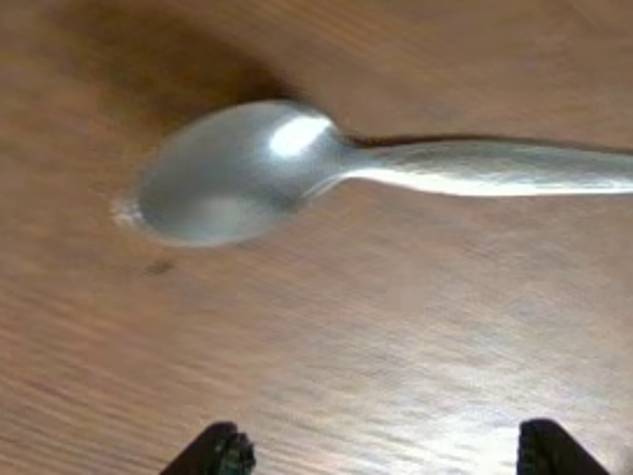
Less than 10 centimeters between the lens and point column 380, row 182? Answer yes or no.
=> No
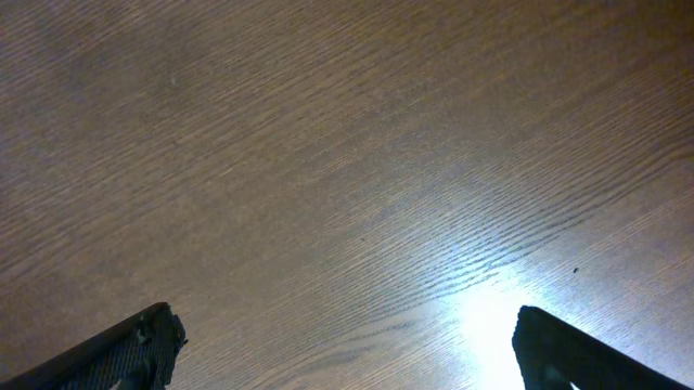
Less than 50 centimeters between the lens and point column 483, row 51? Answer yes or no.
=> Yes
